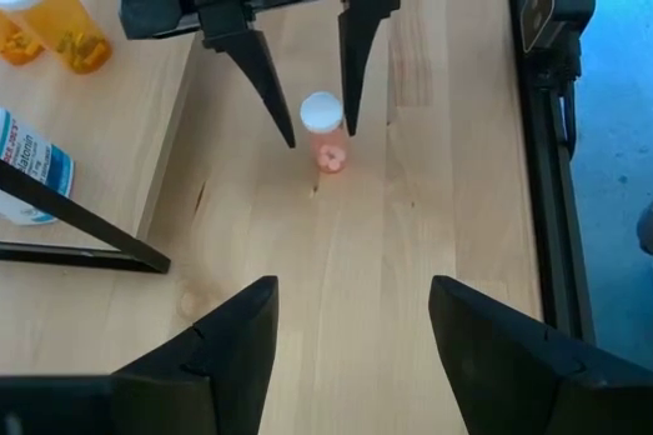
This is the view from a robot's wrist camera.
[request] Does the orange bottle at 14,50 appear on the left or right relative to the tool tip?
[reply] Left.
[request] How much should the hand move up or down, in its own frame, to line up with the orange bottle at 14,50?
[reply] Up 80 mm.
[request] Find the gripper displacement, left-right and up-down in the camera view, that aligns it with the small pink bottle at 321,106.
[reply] Left 7 mm / up 41 mm.
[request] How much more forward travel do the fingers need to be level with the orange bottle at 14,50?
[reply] 242 mm.
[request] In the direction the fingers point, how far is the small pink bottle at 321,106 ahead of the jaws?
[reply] 161 mm.
